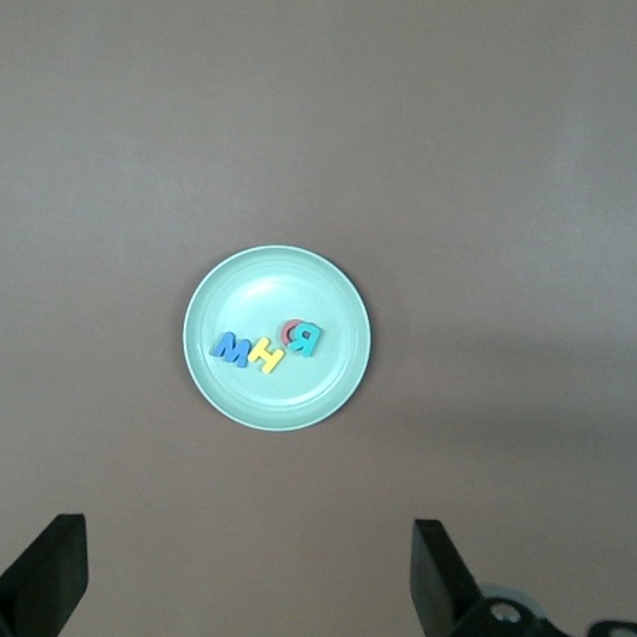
Checking alignment with the blue letter at (234, 348): does the arm go left or right? left
How far should I advance the hand so its fingertips are level with the blue letter at (234, 348)? Give it in inches. about 17.6 inches
Does the robot need to move its hand up or down, as its camera sees things, to point at the blue letter at (234, 348)? up
